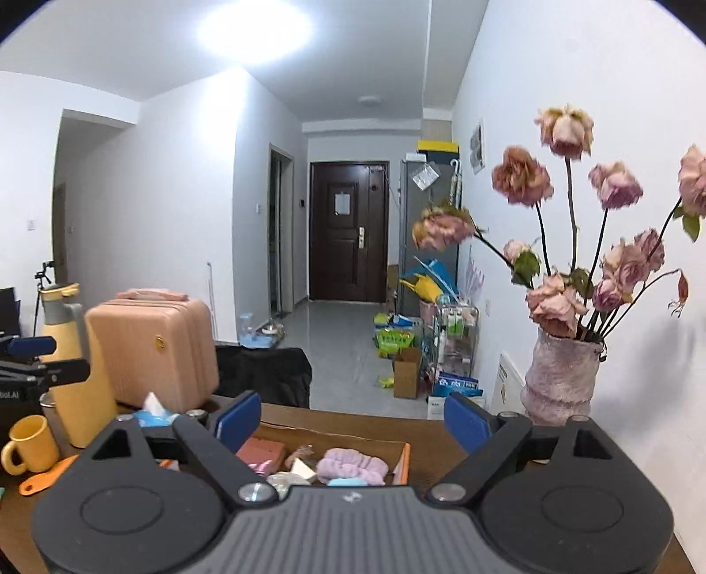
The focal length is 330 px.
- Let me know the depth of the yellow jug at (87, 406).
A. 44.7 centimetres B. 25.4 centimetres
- A
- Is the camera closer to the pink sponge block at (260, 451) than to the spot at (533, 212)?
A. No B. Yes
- B
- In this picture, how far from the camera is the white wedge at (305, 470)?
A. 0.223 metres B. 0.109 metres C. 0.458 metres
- C
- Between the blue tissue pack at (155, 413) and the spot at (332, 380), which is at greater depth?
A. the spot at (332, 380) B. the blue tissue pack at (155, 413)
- A
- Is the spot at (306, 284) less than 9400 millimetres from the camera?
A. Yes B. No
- A
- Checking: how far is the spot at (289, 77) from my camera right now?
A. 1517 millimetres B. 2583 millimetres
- B
